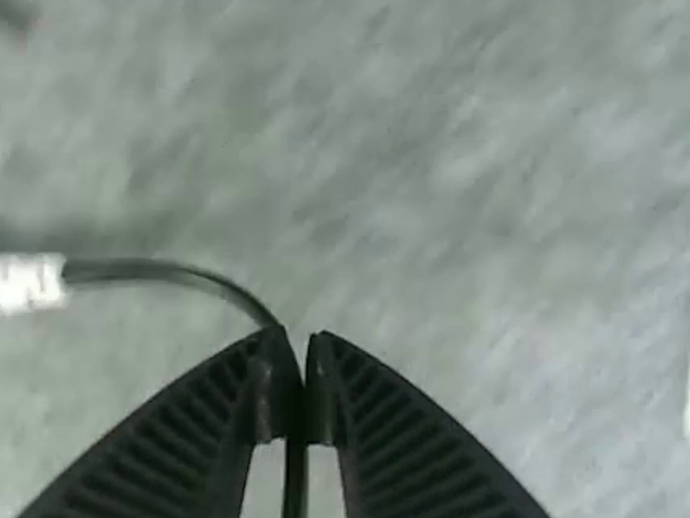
I need to know which is nearer the camera, pixel 397,368 or pixel 556,8.
Pixel 556,8 is the nearer one.
I want to know how far pixel 353,105 is from the camera.
5.5 in, roughly.
I need the actual distance from pixel 382,433 to pixel 353,105, not the on-screen one.
My estimate is 2.6 in.
What is the distance between the camera and pixel 175,366?
About 6.7 in from the camera.
What's the distance from my viewpoint to pixel 382,433?
Its depth is about 4.1 in.
